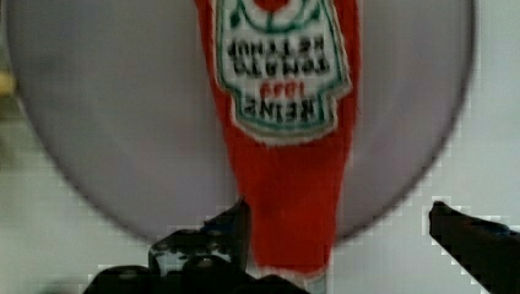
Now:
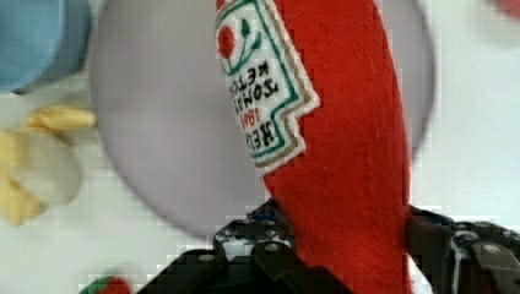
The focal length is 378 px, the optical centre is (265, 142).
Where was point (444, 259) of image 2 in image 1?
on the gripper
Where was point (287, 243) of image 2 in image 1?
on the gripper
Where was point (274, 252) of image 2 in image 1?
on the gripper
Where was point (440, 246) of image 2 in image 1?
on the gripper
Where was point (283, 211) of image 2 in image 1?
on the gripper
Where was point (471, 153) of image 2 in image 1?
out of view
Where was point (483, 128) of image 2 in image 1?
out of view
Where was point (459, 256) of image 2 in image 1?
on the gripper
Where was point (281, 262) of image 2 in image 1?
on the gripper
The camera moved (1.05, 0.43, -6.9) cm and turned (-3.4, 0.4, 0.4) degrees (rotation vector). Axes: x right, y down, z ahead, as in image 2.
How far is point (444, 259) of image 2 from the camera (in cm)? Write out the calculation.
Same point in image 1: it moves with the camera, so can't triangulate
Depth ≈ 12.4 cm
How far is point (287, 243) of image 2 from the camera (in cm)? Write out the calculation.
Same point in image 1: it moves with the camera, so can't triangulate
Depth ≈ 11.8 cm
